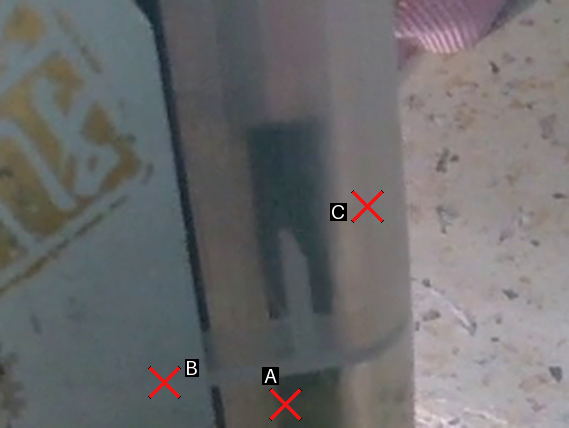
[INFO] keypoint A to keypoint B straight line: 0.9 cm.
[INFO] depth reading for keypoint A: 6.4 cm.
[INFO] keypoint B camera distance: 6.2 cm.
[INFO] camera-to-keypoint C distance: 6.3 cm.
